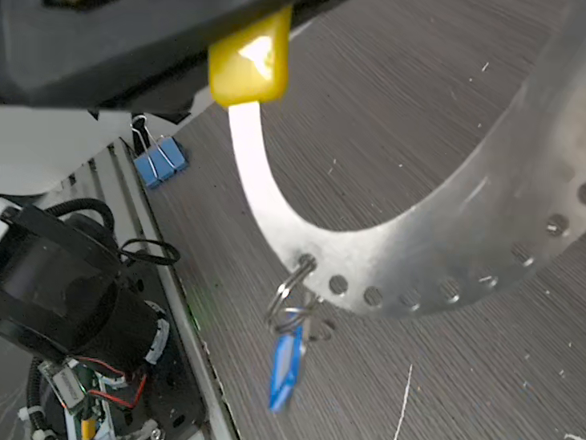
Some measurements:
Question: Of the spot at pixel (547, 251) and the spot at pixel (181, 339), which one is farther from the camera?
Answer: spot at pixel (181, 339)

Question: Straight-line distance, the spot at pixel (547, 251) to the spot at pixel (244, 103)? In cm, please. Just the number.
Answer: 6.8

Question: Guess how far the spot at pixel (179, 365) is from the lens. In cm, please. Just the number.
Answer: 44.0

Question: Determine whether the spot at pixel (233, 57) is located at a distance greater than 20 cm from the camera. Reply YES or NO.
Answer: NO

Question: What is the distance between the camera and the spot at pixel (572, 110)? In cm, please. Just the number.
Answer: 9.5

